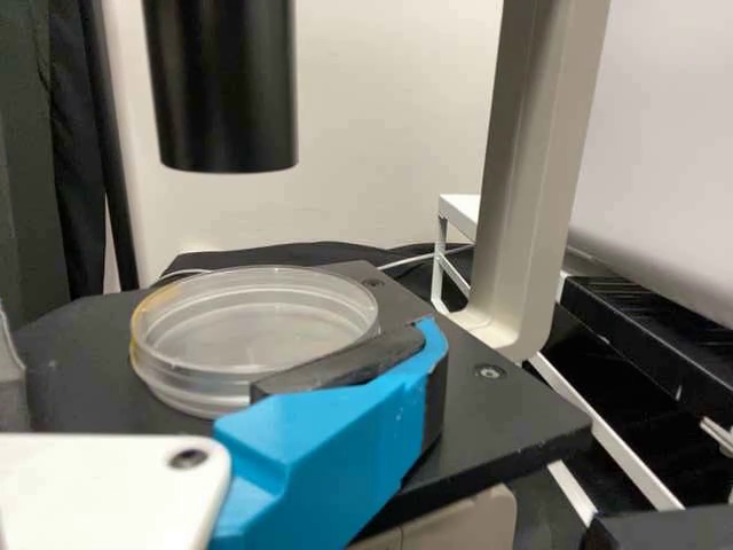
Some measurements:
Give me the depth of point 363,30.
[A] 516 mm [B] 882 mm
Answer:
[B]
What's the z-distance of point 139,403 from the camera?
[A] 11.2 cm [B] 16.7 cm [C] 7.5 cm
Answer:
[B]
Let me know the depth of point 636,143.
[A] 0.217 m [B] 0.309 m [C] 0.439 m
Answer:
[B]
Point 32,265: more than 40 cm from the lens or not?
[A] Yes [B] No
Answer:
[A]
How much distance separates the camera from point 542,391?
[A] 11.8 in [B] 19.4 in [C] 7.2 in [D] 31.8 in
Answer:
[C]
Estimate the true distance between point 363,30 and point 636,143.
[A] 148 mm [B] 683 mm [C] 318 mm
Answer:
[B]
